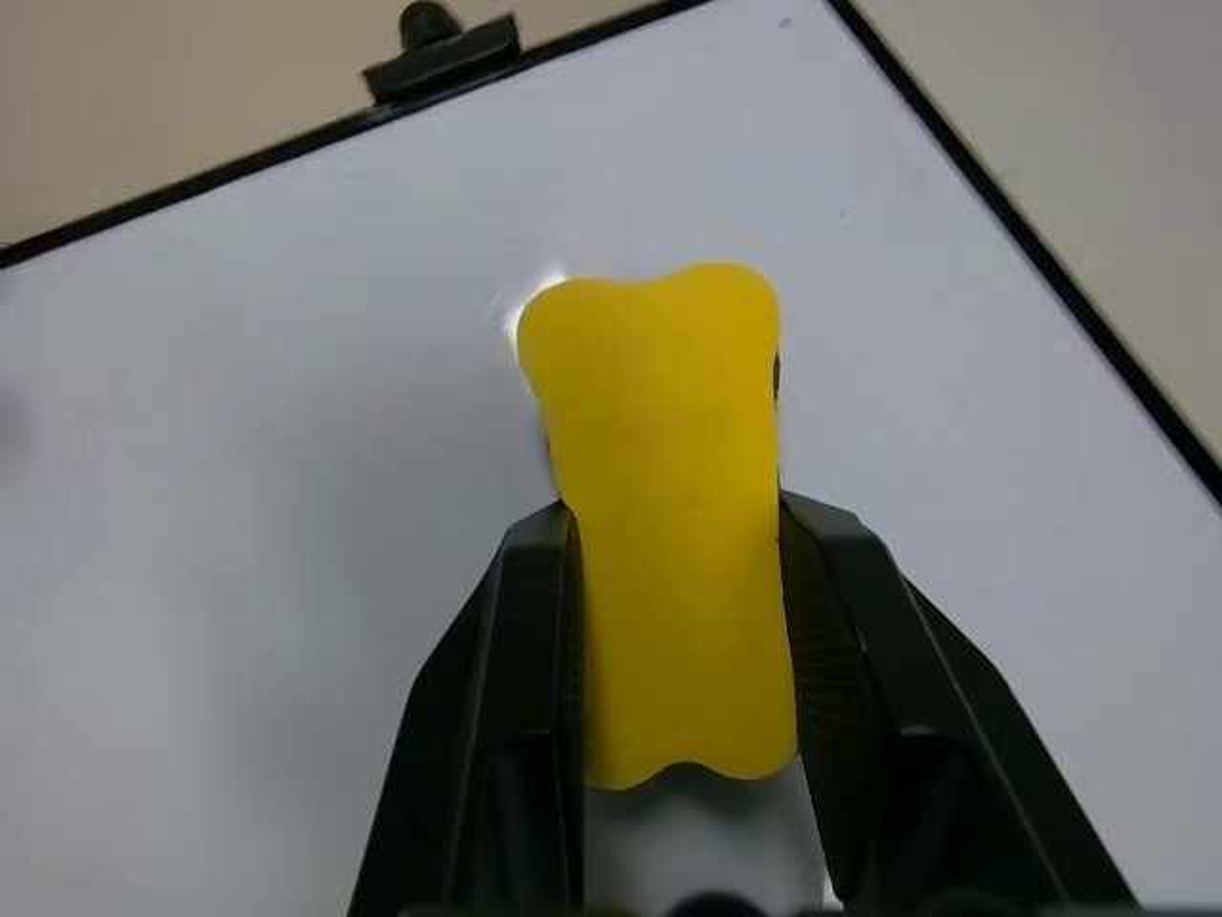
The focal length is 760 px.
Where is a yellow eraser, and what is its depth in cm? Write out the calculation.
Location: (652, 373)
Opposite edges: (645, 284), (679, 760)
Size in pixels = √((679 − 645)² + (760 − 284)²) = 477 px
Physical size ≈ 6.0 cm
Depth = focal length × physical size / size in pixels = 760 × 6.0 / 477 = 9.6 cm
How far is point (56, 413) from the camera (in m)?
0.132
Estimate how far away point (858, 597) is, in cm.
7.2
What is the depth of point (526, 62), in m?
0.154
